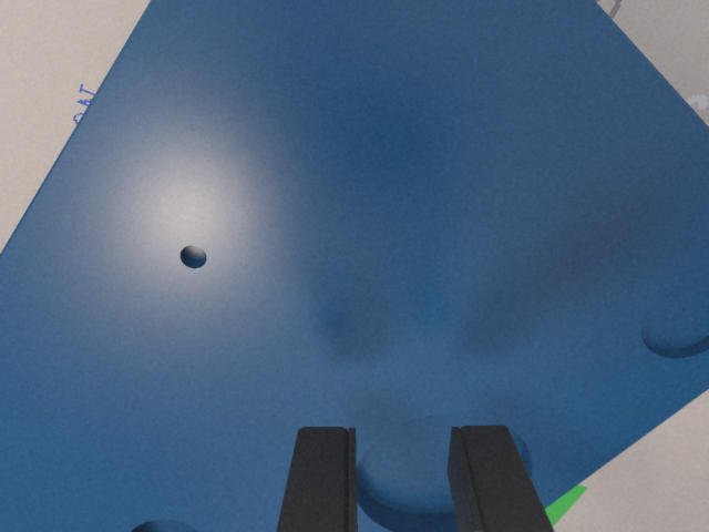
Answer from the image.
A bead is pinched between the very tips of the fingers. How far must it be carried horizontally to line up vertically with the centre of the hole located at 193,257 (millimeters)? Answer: roughly 50 mm
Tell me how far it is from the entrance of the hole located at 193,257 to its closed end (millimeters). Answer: roughly 4 mm
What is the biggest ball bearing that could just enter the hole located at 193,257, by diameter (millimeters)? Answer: roughly 5 mm
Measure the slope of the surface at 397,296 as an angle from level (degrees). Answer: roughly 0°
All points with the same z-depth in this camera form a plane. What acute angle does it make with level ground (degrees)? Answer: roughly 29°
